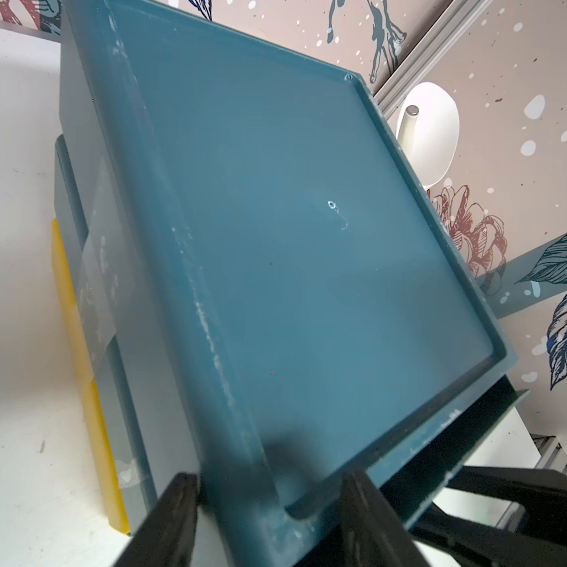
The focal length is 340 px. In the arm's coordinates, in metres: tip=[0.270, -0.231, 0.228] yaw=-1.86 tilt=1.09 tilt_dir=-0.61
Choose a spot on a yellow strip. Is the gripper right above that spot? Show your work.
Yellow strip: pixel (108, 503)
Where the gripper would land: (271, 484)
Error right in the picture ~ -0.015 m
Error up in the picture ~ -0.003 m
Picture right, in the arm's axes = (cos(yaw), sin(yaw)) = (cos(-1.86), sin(-1.86)) = (-0.285, -0.958)
Picture up, in the arm's axes = (-sin(yaw), cos(yaw)) = (0.958, -0.285)
Move = error right * picture right + error up * picture up = -0.015 * (-0.285, -0.958) + (-0.003) * (0.958, -0.285) = (0.001, 0.015) m
New position = tip + move = (0.270, -0.231) + (0.001, 0.015) = (0.271, -0.216) m
Distance to move = sqrt(0.001**2 + 0.015**2) = 0.015 m
Lined up (within 0.02 m)? 0.015 < 0.02, so yes
